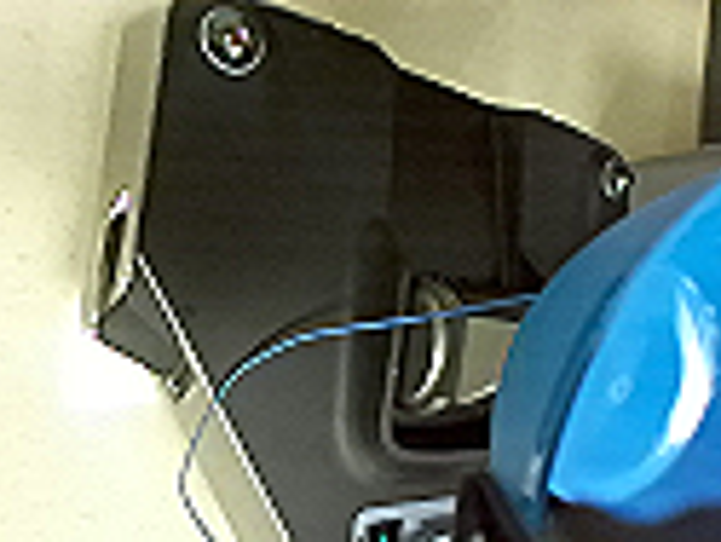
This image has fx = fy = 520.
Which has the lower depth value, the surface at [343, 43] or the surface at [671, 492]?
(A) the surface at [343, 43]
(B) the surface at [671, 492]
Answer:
(B) the surface at [671, 492]
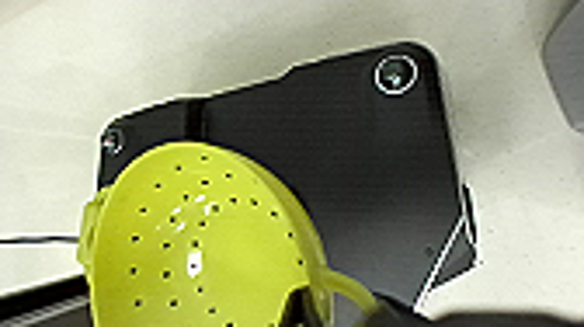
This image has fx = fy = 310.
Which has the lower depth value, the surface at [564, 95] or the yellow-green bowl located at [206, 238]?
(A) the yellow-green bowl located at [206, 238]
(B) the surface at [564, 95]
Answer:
(A) the yellow-green bowl located at [206, 238]
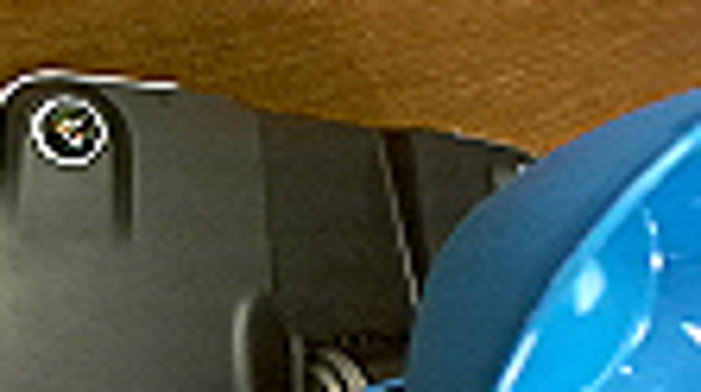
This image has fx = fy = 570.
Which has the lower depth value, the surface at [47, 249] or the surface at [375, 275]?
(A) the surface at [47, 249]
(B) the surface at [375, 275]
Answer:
(A) the surface at [47, 249]
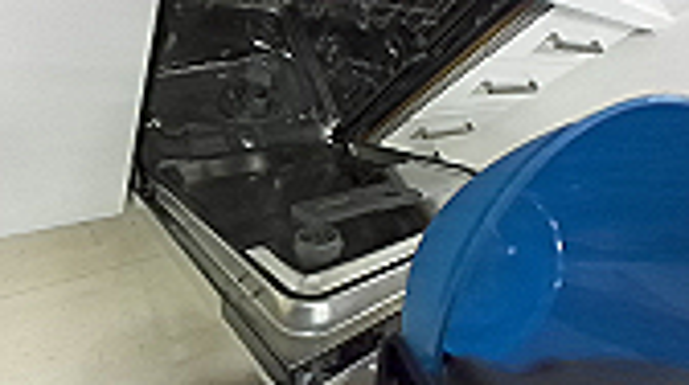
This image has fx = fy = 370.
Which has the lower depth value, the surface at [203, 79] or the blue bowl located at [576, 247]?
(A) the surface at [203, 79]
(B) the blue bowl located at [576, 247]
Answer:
(B) the blue bowl located at [576, 247]
